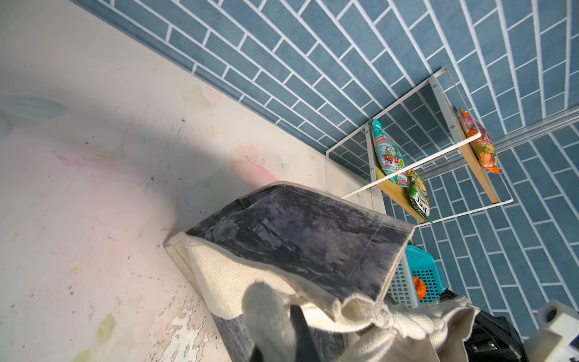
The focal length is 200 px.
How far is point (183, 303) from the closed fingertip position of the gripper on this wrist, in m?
0.283

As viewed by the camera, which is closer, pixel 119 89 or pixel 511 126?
pixel 119 89

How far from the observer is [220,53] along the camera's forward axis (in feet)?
1.485

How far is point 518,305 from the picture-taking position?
0.603 m

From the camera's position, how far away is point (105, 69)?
0.352 meters

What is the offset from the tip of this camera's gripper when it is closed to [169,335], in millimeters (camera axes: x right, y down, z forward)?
(-160, 132, 195)

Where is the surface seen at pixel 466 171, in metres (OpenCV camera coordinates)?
(0.704, -0.095, 0.771)

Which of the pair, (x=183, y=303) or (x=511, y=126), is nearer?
(x=183, y=303)

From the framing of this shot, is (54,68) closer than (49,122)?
No

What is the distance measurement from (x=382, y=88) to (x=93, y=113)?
614mm

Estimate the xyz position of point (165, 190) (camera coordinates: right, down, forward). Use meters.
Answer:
(-0.200, -0.012, 0.347)

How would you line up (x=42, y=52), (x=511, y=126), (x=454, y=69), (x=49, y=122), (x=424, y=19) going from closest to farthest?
(x=49, y=122)
(x=42, y=52)
(x=424, y=19)
(x=454, y=69)
(x=511, y=126)

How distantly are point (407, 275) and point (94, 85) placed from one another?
81.4 centimetres

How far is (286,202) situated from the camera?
0.921ft

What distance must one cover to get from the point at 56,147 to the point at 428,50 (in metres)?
0.699

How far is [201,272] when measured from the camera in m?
0.233

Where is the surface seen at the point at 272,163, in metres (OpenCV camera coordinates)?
(-0.024, -0.083, 0.535)

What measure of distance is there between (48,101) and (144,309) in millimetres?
308

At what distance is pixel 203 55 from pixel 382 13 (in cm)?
37.8

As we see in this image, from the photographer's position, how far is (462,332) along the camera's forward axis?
267 mm

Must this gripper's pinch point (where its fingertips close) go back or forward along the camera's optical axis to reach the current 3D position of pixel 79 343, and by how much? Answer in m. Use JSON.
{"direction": "forward", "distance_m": 0.141}

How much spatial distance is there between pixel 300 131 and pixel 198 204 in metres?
0.416

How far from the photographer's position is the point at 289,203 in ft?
0.910

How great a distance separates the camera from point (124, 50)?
381 millimetres

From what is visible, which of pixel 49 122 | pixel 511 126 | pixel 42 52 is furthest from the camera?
pixel 511 126

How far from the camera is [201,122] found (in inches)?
17.26

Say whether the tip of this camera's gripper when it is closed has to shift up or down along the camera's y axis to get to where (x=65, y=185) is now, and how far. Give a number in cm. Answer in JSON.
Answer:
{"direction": "up", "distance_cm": 6.8}
